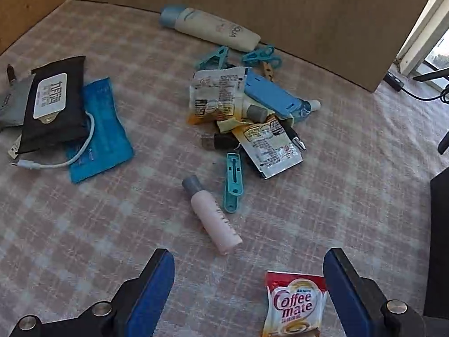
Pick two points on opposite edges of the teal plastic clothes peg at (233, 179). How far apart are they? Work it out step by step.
Real size ≈ 5.6 cm
Opposite edges: (231, 212), (236, 152)
Size in the image = √((236 - 231)² + (212 - 152)²) = 60 px
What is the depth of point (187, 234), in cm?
21.9
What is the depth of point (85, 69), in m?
0.275
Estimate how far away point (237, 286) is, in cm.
20.8
